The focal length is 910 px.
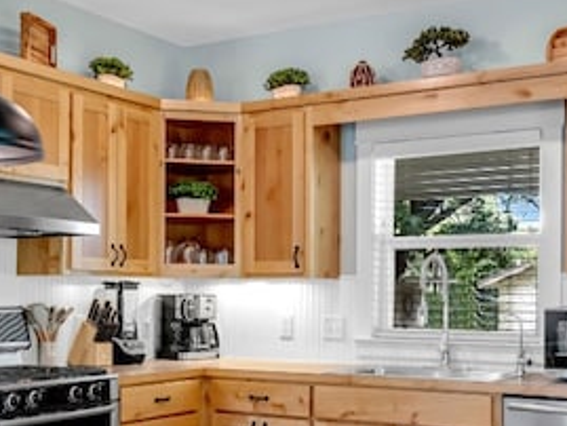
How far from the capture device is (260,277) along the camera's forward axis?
15.8 feet

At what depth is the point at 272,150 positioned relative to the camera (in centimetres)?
482

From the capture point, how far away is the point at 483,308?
14.8 feet

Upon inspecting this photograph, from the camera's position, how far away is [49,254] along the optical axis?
4277 mm

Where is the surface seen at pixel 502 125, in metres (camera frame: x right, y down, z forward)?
(1.07, -0.42, 4.49)

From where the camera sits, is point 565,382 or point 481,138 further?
point 481,138

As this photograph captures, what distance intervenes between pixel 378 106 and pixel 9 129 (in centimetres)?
299

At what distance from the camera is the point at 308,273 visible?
184 inches

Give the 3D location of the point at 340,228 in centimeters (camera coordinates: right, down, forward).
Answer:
(31, 9, 493)

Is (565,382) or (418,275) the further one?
(418,275)

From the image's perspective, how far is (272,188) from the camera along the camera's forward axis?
4.81 meters

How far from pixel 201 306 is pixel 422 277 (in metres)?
1.27

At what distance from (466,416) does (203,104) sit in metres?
2.17

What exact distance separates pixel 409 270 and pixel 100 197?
5.35 ft

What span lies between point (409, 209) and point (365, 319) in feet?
2.05

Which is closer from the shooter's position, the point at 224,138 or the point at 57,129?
the point at 57,129

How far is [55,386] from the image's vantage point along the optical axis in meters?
3.62

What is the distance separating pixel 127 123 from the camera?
4.67 metres

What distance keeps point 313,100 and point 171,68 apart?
116cm

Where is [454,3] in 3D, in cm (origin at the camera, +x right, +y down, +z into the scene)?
(86, -105, 472)

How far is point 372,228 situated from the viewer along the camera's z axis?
4.85m
